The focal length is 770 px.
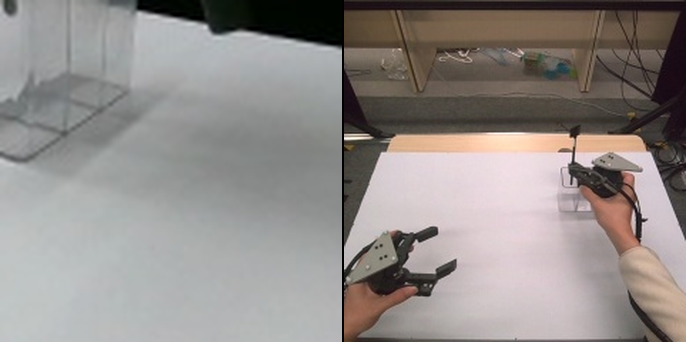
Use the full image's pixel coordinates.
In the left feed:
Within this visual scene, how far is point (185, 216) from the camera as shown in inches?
15.35

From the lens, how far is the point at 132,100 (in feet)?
1.667

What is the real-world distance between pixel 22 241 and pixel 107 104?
153 millimetres

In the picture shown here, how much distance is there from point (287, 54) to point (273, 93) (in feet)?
0.279

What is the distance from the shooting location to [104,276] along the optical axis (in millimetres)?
340

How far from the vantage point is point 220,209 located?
0.400 m

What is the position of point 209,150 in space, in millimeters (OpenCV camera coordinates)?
(20, -13, 457)

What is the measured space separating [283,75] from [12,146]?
0.231 m

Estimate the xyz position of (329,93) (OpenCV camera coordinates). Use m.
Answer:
(0.104, -0.053, 0.546)

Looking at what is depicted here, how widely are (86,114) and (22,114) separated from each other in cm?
6.3

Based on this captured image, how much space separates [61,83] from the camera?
43.0 cm

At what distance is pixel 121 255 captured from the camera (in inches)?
13.99

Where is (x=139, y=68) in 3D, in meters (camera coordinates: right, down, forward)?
(-0.025, -0.074, 0.560)

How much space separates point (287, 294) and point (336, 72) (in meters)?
0.279

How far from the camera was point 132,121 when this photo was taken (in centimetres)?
47.9

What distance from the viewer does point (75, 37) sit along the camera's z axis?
1.408 ft

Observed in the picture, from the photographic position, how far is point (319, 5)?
3.102ft
